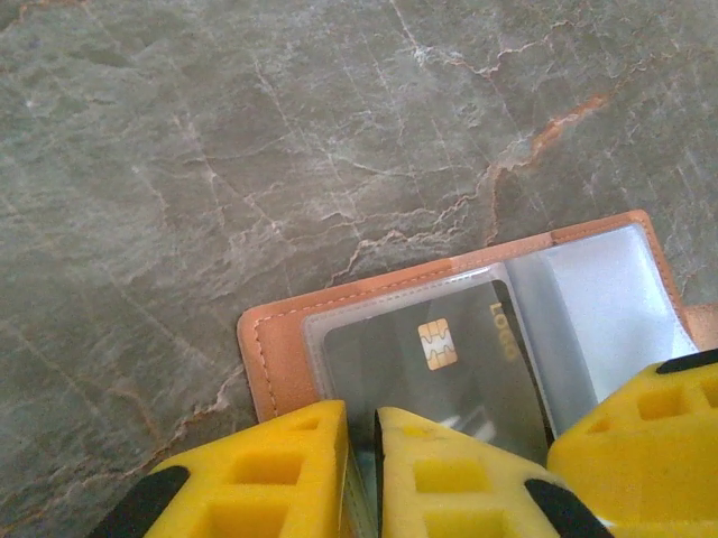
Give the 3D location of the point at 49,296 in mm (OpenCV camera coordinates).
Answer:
(-54, 5, 78)

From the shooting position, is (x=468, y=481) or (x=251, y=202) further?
(x=251, y=202)

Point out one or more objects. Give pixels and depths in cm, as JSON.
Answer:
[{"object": "card holder", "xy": [276, 364], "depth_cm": 9.5}]

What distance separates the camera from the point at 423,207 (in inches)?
4.75

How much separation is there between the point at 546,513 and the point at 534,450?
6.7 centimetres

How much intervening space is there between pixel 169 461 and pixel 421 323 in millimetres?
63

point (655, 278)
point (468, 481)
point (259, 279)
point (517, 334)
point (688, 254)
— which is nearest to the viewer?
point (468, 481)

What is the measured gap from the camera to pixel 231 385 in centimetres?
9.0

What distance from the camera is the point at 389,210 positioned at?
11.5 cm

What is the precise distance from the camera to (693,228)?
0.618 feet

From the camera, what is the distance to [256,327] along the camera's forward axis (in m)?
0.094

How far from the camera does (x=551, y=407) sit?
4.78 inches

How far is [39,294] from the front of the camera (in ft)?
0.253

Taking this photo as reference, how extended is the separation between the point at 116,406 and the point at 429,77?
115 mm

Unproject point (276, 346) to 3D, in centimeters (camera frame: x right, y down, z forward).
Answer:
(-1.7, 1.7, 9.5)

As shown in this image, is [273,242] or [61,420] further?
[273,242]

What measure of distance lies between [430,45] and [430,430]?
0.109 m

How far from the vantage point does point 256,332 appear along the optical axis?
94 mm
